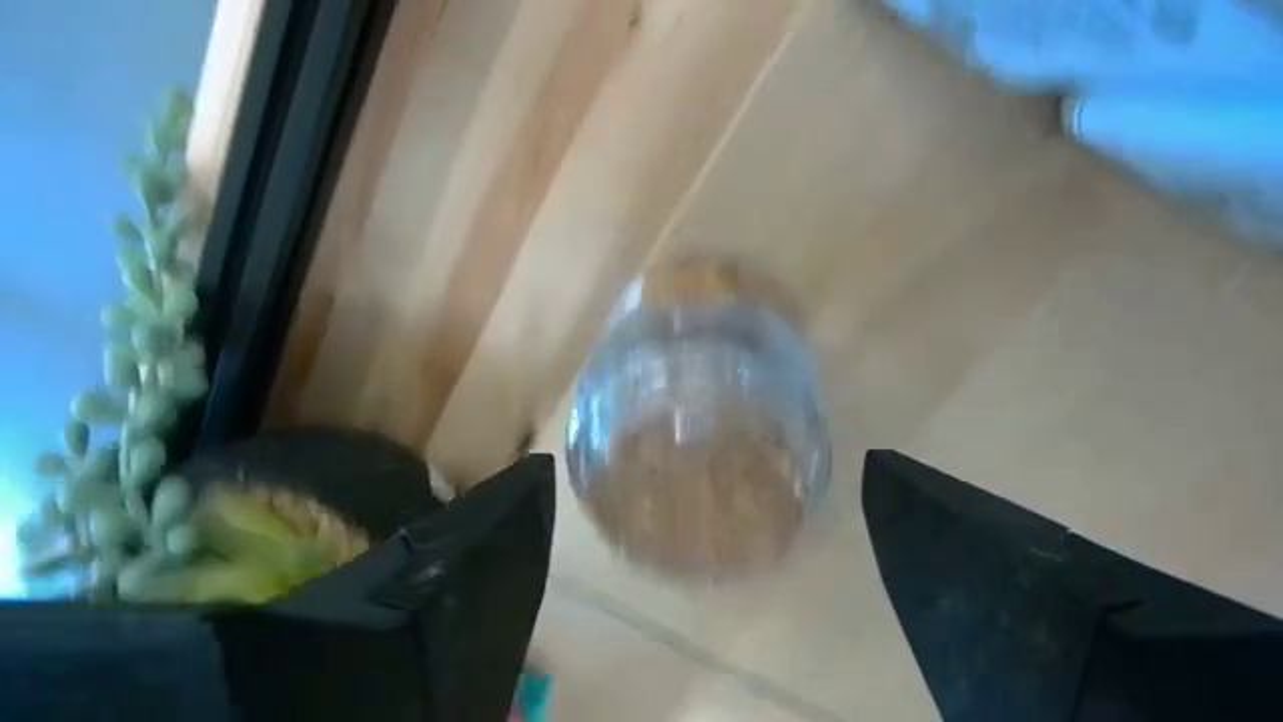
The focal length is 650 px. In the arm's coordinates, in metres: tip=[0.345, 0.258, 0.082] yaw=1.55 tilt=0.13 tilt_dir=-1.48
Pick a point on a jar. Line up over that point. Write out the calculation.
Jar: pixel (696, 434)
Going straight down, the gripper lands at: (706, 479)
Error right in the image ≈ -0.001 m
Error up in the image ≈ 0.018 m
Image right, in the arm's axes = (cos(yaw), sin(yaw)) = (cos(1.55), sin(1.55)) = (0.021, 1.000)
Image up, in the arm's axes = (-sin(yaw), cos(yaw)) = (-1.000, 0.021)
Move = error right × image right + error up × image up = -0.001 × (0.021, 1.000) + 0.018 × (-1.000, 0.021) = (-0.018, -0.001) m
Target = tip + move = (0.345, 0.258) + (-0.018, -0.001) = (0.327, 0.257) m
Distance to move = √((-0.018)² + (-0.001)²) = 0.018 m
Lined up before the move (within 0.02 m)? 0.018 < 0.02, so yes
